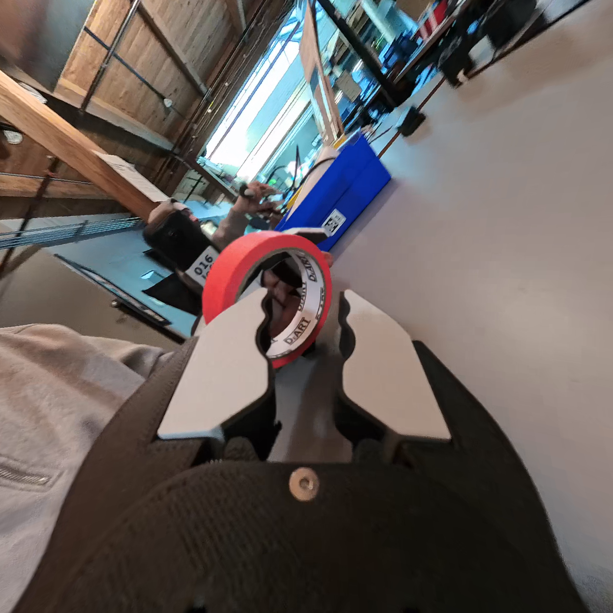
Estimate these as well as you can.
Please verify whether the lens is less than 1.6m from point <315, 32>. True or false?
true
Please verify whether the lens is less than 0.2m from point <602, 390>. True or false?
true
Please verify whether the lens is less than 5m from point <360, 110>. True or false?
true
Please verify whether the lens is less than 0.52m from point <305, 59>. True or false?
false
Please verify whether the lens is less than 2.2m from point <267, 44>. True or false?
false
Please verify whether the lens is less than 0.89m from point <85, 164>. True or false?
false
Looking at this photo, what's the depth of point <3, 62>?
about 1.93m
